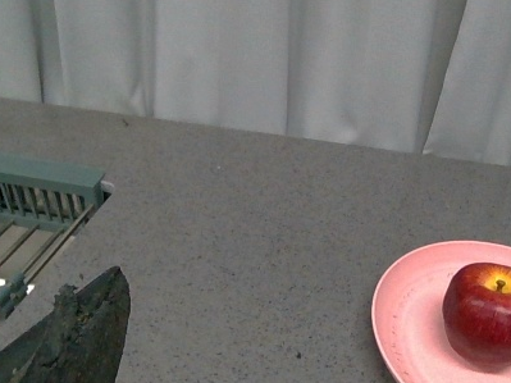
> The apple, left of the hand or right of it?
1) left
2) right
2
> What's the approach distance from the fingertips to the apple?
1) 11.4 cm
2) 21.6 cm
2
